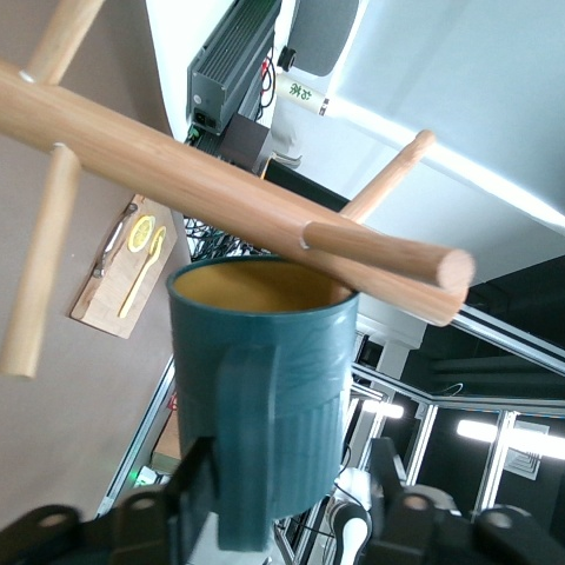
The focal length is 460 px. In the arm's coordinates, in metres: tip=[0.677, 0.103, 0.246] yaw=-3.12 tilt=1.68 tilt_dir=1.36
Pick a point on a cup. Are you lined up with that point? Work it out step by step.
Cup: pixel (260, 389)
Going straight down, the gripper lands at: (209, 429)
Offset right in the picture ≈ 0.026 m
Offset up in the picture ≈ 0.003 m
Picture right, in the arm's axes = (cos(yaw), sin(yaw)) = (cos(-3.12), sin(-3.12)) = (-1.000, -0.022)
Picture up, in the arm's axes = (-sin(yaw), cos(yaw)) = (0.022, -1.000)
Move = offset right × picture right + offset up × picture up = 0.026 × (-1.000, -0.022) + 0.003 × (0.022, -1.000) = (-0.026, -0.004) m
New position = tip + move = (0.677, 0.103) + (-0.026, -0.004) = (0.651, 0.099) m
Distance to move = √((-0.026)² + (-0.004)²) = 0.026 m
Lined up (within 0.02 m)? 0.026 ≥ 0.02, so no
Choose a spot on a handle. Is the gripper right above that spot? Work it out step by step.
Handle: pixel (243, 437)
Going straight down, the gripper lands at: (209, 429)
Offset right in the picture ≈ 0.010 m
Offset up in the picture ≈ 0.010 m
Picture right, in the arm's axes = (cos(yaw), sin(yaw)) = (cos(-3.12), sin(-3.12)) = (-1.000, -0.022)
Picture up, in the arm's axes = (-sin(yaw), cos(yaw)) = (0.022, -1.000)
Move = offset right × picture right + offset up × picture up = 0.010 × (-1.000, -0.022) + 0.010 × (0.022, -1.000) = (-0.010, -0.010) m
New position = tip + move = (0.677, 0.103) + (-0.010, -0.010) = (0.667, 0.093) m
Distance to move = √((-0.010)² + (-0.010)²) = 0.014 m
Lined up (within 0.02 m)? 0.014 < 0.02, so yes
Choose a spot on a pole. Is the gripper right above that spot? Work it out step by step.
Pole: pixel (178, 154)
Going straight down, the gripper lands at: (209, 429)
Offset right in the picture ≈ 0.079 m, after correcting for the viewing angle (in raw pixels, the point is left of the landing spot)
Offset up in the picture ≈ -0.036 m, after correcting for the viewing angle (in raw pixels, the point is above the landing spot)
Picture right, in the arm's axes = (cos(yaw), sin(yaw)) = (cos(-3.12), sin(-3.12)) = (-1.000, -0.022)
Picture up, in the arm's axes = (-sin(yaw), cos(yaw)) = (0.022, -1.000)
Move = offset right × picture right + offset up × picture up = 0.079 × (-1.000, -0.022) + (-0.036) × (0.022, -1.000) = (-0.080, 0.034) m
New position = tip + move = (0.677, 0.103) + (-0.080, 0.034) = (0.597, 0.137) m
Distance to move = √((-0.080)² + 0.034²) = 0.087 m
Lined up (within 0.02 m)? 0.087 ≥ 0.02, so no
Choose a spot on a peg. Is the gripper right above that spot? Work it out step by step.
Peg: pixel (384, 250)
Going straight down, the gripper lands at: (209, 429)
Offset right in the picture ≈ 0.084 m
Offset up in the picture ≈ 0.000 m
Picture right, in the arm's axes = (cos(yaw), sin(yaw)) = (cos(-3.12), sin(-3.12)) = (-1.000, -0.022)
Picture up, in the arm's axes = (-sin(yaw), cos(yaw)) = (0.022, -1.000)
Move = offset right × picture right + offset up × picture up = 0.084 × (-1.000, -0.022) + 0.000 × (0.022, -1.000) = (-0.084, -0.002) m
New position = tip + move = (0.677, 0.103) + (-0.084, -0.002) = (0.593, 0.101) m
Distance to move = √((-0.084)² + (-0.002)²) = 0.084 m
Lined up (within 0.02 m)? 0.084 ≥ 0.02, so no
